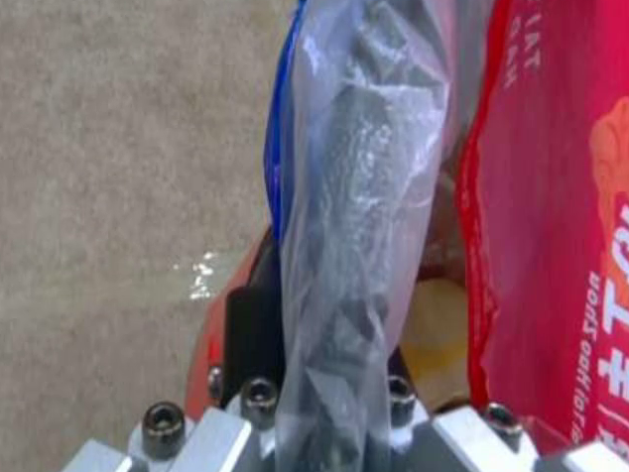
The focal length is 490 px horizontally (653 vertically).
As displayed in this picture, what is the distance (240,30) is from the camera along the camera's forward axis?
735mm

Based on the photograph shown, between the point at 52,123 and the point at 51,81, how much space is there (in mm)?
53

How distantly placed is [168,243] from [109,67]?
0.218m

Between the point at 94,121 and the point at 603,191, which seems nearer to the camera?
the point at 603,191

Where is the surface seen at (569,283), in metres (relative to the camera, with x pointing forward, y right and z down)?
(0.109, 0.053, 0.008)

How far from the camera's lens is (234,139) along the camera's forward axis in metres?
0.631

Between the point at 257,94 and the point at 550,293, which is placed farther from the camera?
the point at 257,94

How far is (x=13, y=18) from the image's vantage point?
595 millimetres

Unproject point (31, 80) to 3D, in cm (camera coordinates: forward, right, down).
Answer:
(56.0, -34.6, -14.4)

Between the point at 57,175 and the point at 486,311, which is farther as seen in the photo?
the point at 57,175

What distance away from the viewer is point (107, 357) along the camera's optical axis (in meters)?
0.445

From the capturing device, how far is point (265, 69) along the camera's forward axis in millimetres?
712

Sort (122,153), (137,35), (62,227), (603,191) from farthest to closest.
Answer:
(137,35), (122,153), (62,227), (603,191)

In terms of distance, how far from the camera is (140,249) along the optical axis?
1.675 feet

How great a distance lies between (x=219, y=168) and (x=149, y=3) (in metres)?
0.244

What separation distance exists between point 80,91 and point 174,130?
0.121m

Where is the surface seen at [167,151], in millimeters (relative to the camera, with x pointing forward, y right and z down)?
(584, -182, -78)

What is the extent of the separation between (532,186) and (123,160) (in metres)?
0.524

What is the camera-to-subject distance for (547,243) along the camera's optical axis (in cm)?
11.1

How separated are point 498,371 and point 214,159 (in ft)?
1.704

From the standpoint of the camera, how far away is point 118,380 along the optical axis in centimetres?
44.0

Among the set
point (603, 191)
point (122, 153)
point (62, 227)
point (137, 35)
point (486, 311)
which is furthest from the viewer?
point (137, 35)

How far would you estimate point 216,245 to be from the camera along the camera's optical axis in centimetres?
54.8
